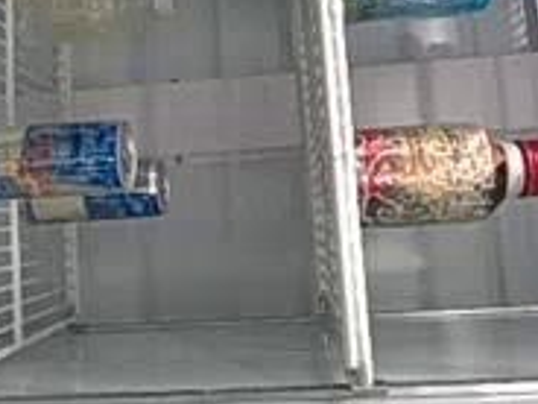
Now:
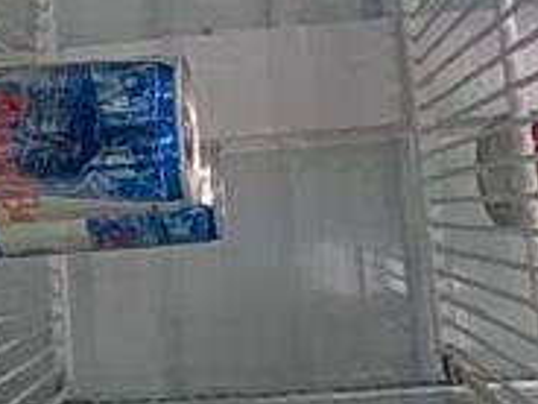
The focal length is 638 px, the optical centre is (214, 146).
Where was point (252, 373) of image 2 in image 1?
[200, 311]
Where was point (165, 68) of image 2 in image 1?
[113, 127]
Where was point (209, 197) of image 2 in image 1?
[154, 188]
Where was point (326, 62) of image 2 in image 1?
[251, 103]
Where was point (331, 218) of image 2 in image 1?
[255, 207]
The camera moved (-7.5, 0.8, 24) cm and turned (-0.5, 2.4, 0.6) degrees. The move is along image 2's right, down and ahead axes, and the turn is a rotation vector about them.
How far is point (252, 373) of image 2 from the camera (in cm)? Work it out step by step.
Match in image 1: (200, 311)
Lens distortion: small
With the camera's turn undone = (200, 311) rotated by (0.5, -2.4, -0.6) degrees = (175, 306)
Disparity in x = 175 − 252 = -77 px
Pixels from centre = 175 − 214 = -39 px
Depth = (focal length × move right − pixels from centre × move ahead) / disparity = (638 × (-7.5) − (-39) × 24) / (-77) = (-4785 − (-936)) / (-77) = -3849 / (-77) = 50.0 cm
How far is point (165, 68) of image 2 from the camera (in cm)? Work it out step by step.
Match in image 1: (113, 127)
Lens distortion: small
With the camera's turn undone = (113, 127) rotated by (0.5, -2.4, -0.6) degrees = (85, 122)
Disparity in x = 85 − 165 = -80 px
Pixels from centre = 85 − 214 = -129 px
Depth = (focal length × move right − pixels from centre × move ahead) / disparity = (638 × (-7.5) − (-129) × 24) / (-80) = (-4785 − (-3096)) / (-80) = -1689 / (-80) = 21.1 cm
